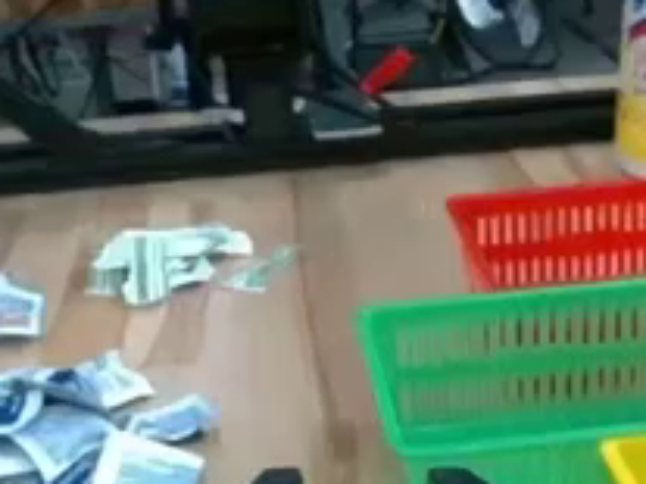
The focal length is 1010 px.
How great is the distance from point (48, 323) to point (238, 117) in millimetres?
295

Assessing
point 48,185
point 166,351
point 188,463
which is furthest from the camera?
point 48,185

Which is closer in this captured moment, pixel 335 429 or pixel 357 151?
pixel 335 429

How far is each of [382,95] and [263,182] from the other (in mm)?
143

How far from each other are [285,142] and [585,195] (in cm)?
28.5

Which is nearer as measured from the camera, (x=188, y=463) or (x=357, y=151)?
(x=188, y=463)

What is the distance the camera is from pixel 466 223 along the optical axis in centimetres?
52.0

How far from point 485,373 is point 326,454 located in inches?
2.97

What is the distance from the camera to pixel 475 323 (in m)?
0.423

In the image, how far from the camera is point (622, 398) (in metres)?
0.437

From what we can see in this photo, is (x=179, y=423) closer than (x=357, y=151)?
Yes

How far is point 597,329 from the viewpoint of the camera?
43.0cm

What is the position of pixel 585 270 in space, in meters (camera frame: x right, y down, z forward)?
(0.137, 0.016, 0.542)

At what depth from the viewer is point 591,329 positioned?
430 mm

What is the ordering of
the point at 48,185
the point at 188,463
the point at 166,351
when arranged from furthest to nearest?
1. the point at 48,185
2. the point at 166,351
3. the point at 188,463

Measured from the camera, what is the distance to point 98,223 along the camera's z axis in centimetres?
68.6

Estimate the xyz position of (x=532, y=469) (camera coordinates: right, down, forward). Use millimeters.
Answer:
(68, 74, 327)

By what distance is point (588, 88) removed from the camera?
855mm

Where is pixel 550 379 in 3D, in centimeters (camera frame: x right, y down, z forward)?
(9.7, 5.9, 43.3)

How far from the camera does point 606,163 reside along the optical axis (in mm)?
742

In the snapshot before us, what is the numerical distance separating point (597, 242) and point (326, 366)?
0.528ft

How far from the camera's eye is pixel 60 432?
1.322ft

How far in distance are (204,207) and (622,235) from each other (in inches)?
11.43
